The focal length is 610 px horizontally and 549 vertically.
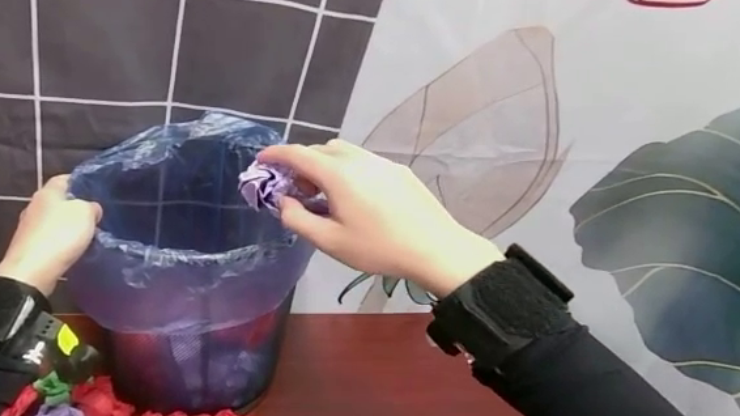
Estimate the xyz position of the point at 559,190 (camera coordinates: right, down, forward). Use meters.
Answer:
(0.218, -0.021, 0.774)

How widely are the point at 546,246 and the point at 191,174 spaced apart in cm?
45.6

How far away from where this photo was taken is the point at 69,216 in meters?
0.430

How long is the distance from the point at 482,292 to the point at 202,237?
396 millimetres

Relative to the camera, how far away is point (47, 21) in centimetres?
49.6

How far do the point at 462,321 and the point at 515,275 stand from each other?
0.146ft

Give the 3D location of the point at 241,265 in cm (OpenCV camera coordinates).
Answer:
(-9.8, 4.9, 46.3)

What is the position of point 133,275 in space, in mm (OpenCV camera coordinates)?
(-179, 57, 442)

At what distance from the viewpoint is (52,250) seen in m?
0.409

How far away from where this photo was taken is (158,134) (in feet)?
1.978

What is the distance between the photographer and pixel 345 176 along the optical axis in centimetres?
41.1

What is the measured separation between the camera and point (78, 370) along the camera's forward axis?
40.5 centimetres

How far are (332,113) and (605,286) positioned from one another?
46.7 cm

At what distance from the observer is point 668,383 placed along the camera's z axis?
80.9cm

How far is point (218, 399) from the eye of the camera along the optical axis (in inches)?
23.25

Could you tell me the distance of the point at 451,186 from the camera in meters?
0.719

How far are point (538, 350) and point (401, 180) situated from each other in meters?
0.145
